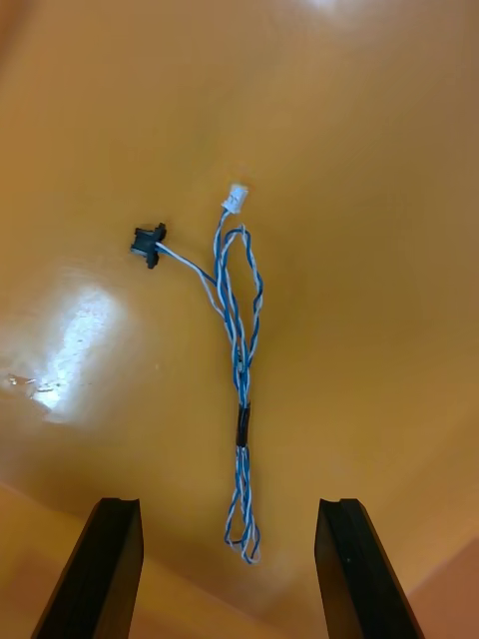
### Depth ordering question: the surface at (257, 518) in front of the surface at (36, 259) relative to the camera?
No

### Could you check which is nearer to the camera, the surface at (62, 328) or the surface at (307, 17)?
surface at (307, 17)

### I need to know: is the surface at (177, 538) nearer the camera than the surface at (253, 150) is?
No

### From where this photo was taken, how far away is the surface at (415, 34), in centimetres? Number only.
12.1

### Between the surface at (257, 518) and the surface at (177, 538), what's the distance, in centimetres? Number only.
3.9

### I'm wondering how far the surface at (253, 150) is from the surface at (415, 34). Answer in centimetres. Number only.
6.0

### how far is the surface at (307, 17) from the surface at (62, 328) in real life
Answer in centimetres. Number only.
13.3

